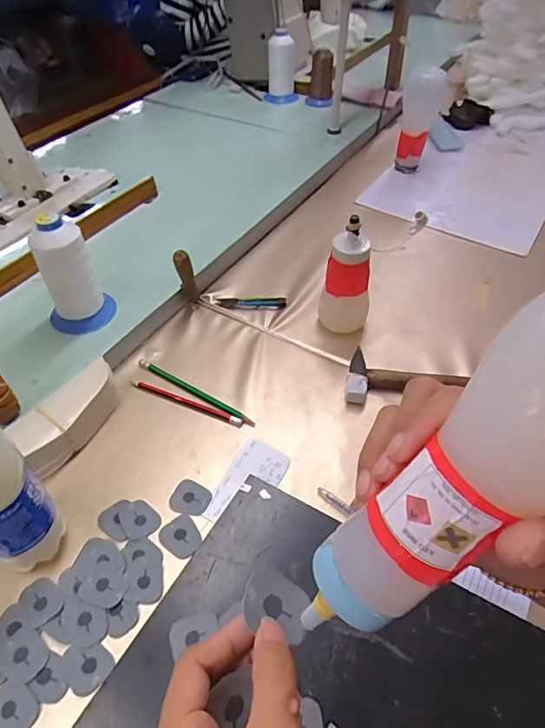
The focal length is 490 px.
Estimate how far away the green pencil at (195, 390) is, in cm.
57.2
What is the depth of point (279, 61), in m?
1.054
